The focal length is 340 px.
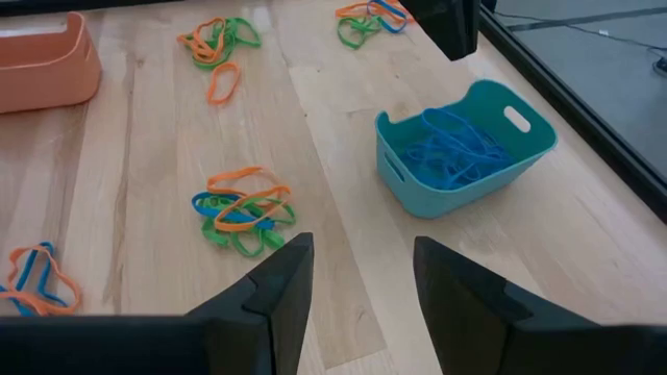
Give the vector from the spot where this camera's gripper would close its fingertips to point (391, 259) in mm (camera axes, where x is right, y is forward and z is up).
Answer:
(38, 181, -42)

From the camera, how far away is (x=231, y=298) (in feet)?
0.21

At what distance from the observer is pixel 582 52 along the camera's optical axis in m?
1.99

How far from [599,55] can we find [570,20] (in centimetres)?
37.9

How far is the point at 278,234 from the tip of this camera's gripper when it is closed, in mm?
196

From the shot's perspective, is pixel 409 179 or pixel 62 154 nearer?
pixel 409 179

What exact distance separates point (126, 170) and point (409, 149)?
0.937 feet

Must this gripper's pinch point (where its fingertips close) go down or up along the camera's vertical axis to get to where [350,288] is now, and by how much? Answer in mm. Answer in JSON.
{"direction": "down", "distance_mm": 62}

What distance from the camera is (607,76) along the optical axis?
6.109 ft

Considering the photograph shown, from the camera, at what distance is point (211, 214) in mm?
288

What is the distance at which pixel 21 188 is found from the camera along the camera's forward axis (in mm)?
316

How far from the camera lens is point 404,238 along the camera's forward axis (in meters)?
0.30

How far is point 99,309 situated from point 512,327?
297mm

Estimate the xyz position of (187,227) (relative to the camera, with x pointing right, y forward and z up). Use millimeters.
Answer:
(-132, 300, -34)

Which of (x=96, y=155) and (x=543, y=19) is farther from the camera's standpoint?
(x=543, y=19)

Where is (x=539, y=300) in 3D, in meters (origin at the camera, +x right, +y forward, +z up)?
(0.040, 0.066, -0.022)

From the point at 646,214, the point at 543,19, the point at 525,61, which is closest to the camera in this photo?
the point at 646,214

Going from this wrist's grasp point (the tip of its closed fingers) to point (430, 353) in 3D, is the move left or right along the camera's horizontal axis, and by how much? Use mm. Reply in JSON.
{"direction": "right", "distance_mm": 60}

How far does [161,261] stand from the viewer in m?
0.28

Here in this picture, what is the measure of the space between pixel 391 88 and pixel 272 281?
38.9 centimetres

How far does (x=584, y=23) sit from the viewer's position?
7.122 ft

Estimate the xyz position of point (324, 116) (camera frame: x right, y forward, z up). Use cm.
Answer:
(-1.2, 38.7, 8.4)

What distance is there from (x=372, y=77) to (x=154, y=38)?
0.31 metres

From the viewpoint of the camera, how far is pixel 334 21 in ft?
1.66

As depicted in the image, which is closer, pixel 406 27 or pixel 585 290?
pixel 585 290

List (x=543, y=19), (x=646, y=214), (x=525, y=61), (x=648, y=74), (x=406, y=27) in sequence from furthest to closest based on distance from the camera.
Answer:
(x=543, y=19), (x=648, y=74), (x=406, y=27), (x=525, y=61), (x=646, y=214)

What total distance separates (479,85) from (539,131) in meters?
0.07
